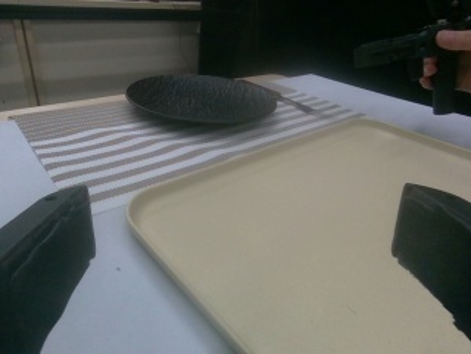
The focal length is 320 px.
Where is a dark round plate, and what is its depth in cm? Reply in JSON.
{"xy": [202, 99], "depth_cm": 47.6}
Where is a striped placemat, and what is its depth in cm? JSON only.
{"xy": [114, 151], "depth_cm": 33.3}
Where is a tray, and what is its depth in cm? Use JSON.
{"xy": [265, 230], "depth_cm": 23.6}
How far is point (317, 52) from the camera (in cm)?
106.5
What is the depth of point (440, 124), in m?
0.48
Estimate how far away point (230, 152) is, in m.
0.35
